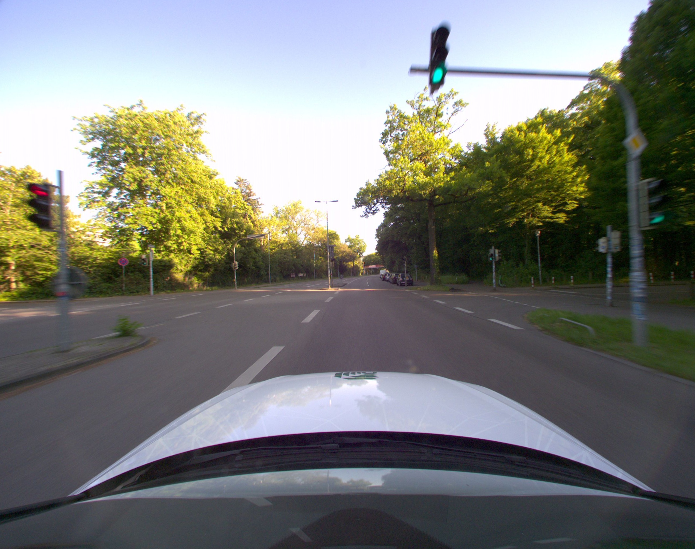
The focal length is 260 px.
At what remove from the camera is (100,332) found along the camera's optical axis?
7397 mm

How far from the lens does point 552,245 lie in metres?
30.6

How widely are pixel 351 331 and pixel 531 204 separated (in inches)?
775

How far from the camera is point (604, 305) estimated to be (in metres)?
10.7

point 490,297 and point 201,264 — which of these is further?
point 201,264

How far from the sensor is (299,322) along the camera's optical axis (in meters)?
8.38

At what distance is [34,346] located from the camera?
6087 mm

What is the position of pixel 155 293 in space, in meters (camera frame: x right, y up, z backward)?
(-16.44, -1.66, -21.71)

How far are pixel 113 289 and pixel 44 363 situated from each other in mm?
21029

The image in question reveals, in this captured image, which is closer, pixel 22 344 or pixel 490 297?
pixel 22 344

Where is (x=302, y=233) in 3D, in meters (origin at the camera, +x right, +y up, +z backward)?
(-12.12, 9.56, -63.67)

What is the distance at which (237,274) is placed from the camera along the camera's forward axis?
115ft

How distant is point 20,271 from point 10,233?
9.94 ft

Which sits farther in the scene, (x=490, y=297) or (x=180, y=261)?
(x=180, y=261)

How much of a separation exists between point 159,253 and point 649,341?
2960cm

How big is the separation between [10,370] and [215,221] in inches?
1079

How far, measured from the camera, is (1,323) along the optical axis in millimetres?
9256

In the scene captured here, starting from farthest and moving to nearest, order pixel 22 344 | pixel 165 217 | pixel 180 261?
1. pixel 180 261
2. pixel 165 217
3. pixel 22 344

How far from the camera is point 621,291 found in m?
15.3

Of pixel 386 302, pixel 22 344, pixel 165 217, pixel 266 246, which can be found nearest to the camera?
pixel 22 344

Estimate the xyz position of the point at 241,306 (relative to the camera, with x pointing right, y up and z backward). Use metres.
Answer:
(-5.36, -1.62, -12.57)

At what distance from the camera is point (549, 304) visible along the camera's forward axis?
11.5 m

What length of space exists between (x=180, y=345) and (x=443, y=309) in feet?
29.6
